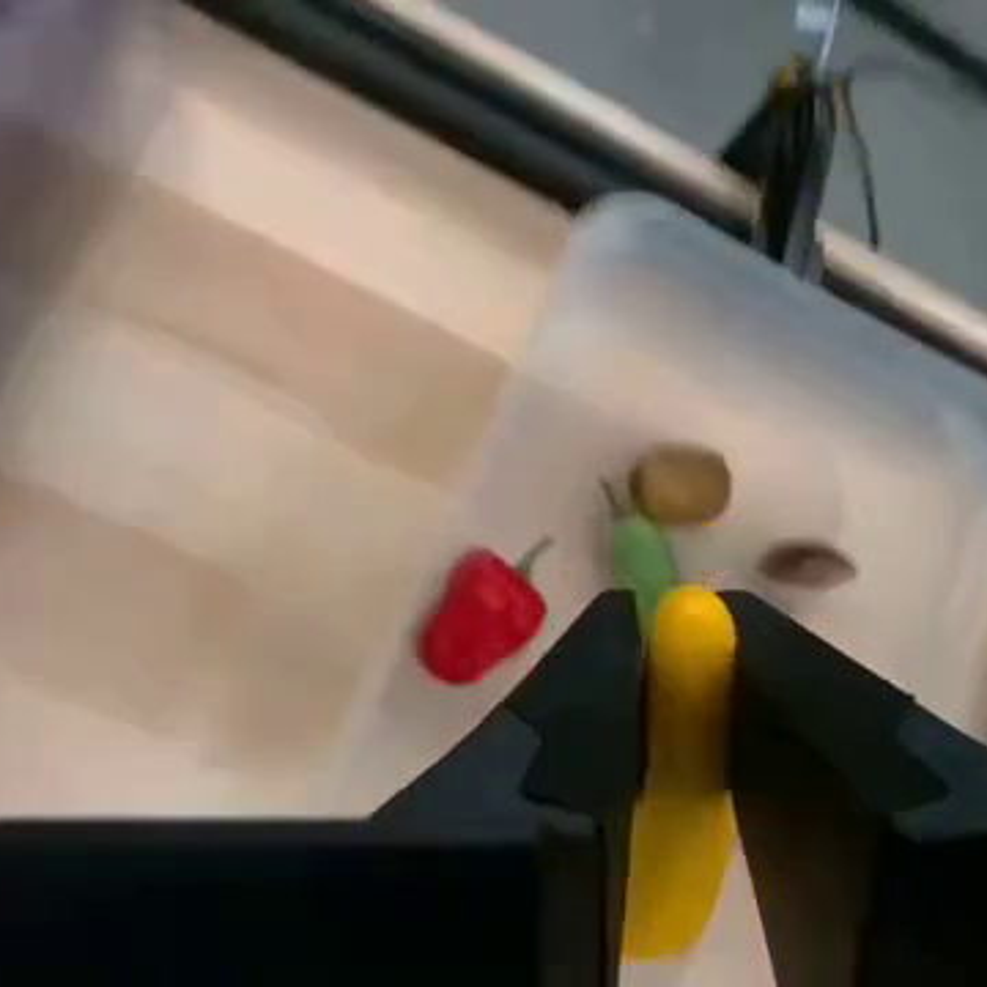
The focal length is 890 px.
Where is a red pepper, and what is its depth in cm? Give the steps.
Location: (483, 626)
Endpoints: (448, 586), (539, 630)
Span in the image = √((539 − 448)² + (630 − 586)²) = 101 px
Real span ≈ 2.6 cm
Distance = focal length × real span / span in the image = 890 × 2.6 / 101 = 22.9 cm
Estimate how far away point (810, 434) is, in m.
0.282
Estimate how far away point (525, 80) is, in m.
0.267
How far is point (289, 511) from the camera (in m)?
0.241
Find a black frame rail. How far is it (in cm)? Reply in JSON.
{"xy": [445, 94], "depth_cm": 25.8}
